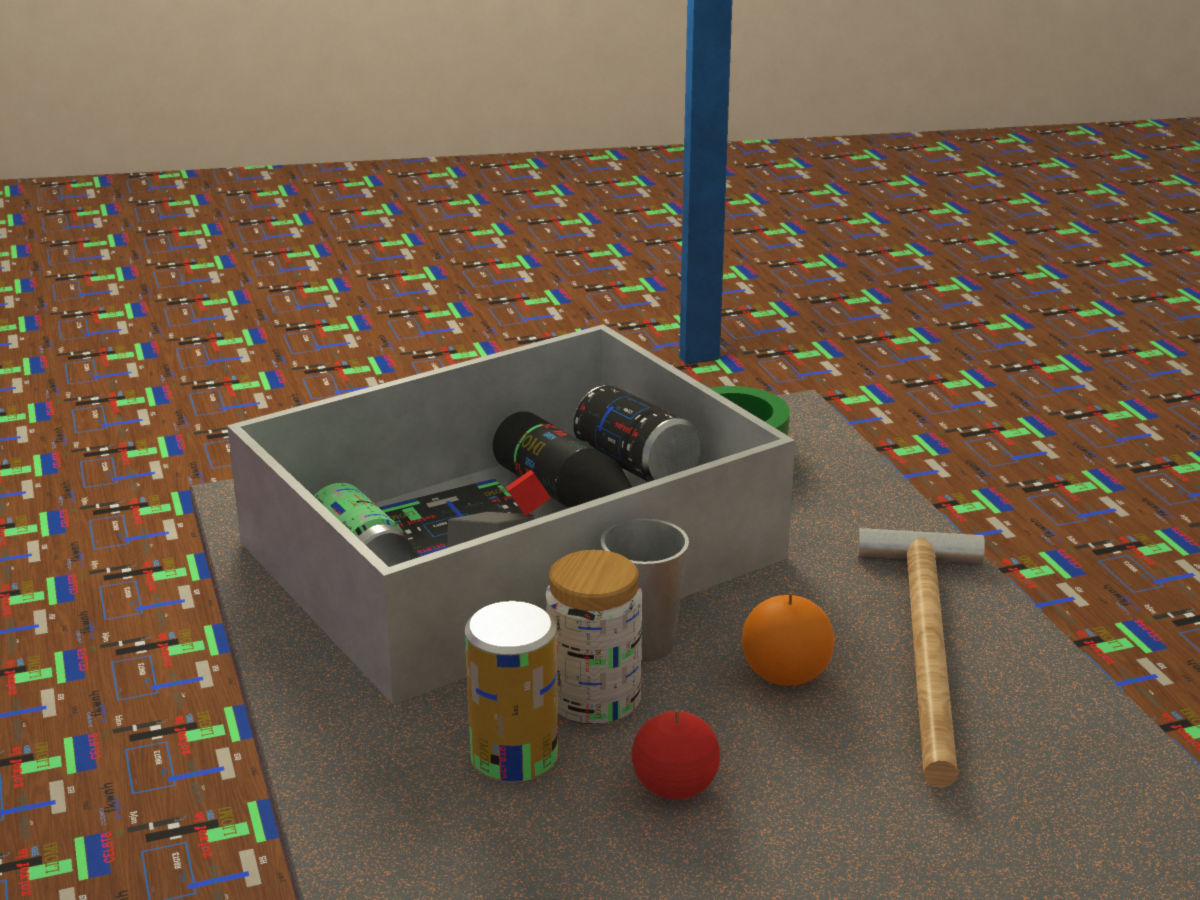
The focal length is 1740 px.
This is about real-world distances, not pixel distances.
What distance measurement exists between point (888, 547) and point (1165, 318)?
2450 millimetres

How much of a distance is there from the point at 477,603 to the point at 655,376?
1.218ft

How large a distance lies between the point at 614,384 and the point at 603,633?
47.2cm

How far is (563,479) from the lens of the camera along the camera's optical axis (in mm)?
1590

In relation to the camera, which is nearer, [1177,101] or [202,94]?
[202,94]

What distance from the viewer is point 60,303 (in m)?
3.850

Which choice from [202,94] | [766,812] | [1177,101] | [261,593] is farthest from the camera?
[1177,101]

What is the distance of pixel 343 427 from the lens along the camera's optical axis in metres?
1.601

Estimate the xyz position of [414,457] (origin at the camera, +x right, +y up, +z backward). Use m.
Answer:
(-0.177, -0.007, -1.660)

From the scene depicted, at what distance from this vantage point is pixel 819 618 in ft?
4.511

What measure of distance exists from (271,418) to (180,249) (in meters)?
2.715

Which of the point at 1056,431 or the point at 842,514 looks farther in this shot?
the point at 1056,431

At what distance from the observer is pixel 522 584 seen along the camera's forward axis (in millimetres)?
1403

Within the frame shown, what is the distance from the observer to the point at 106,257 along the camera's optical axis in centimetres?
409.3

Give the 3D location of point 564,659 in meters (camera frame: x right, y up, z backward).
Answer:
(-0.027, -0.159, -1.326)

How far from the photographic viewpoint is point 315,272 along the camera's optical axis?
400.9 cm

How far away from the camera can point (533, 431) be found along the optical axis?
5.419ft

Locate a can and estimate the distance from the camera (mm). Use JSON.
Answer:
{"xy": [512, 691], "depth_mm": 1246}
